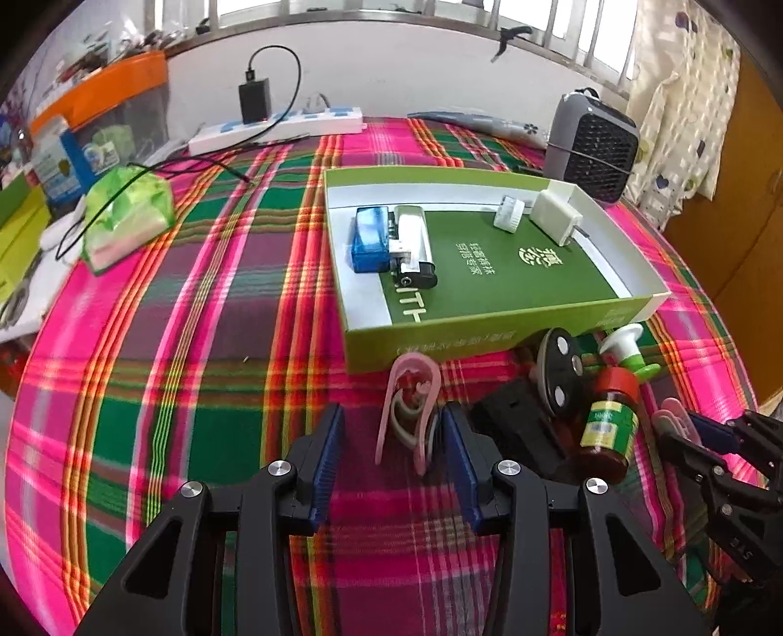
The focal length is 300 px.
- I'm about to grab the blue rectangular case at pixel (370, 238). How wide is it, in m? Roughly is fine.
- approx. 0.02 meters
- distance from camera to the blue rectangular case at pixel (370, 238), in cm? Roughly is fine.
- approx. 17 centimeters
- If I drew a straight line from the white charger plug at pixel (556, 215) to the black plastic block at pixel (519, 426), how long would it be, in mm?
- approx. 184 millimeters
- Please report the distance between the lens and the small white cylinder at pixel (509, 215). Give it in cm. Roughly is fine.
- approx. 20 centimeters
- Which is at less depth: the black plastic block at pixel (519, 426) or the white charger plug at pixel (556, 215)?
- the black plastic block
